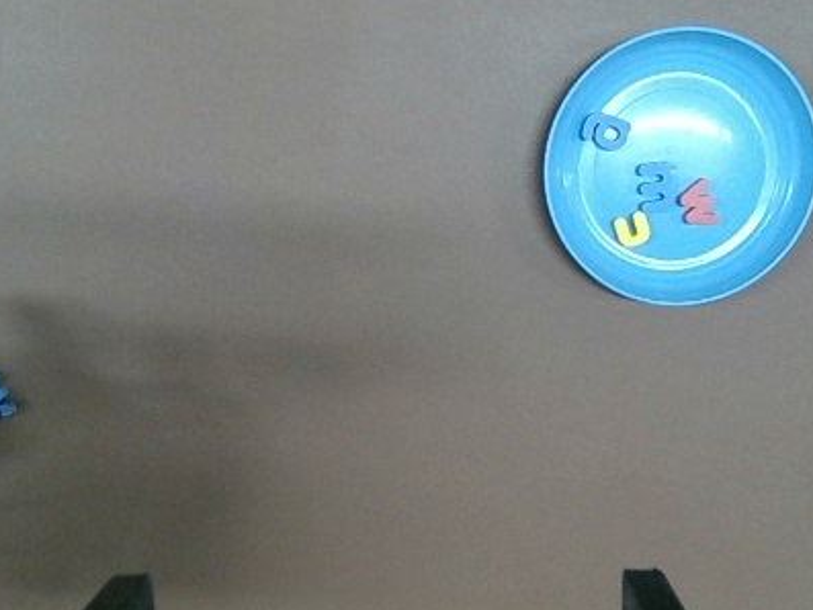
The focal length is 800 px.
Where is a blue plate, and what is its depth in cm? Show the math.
Pixel: (680, 166)
Opposite edges: (682, 29), (682, 303)
Span in pixels = 303 - 29 = 274 px
True span ≈ 19.4 cm
Depth = focal length * true span / span in pixels = 800 * 19.4 / 274 = 56.6 cm
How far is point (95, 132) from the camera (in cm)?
59.3
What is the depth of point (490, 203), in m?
0.59
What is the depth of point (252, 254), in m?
0.61
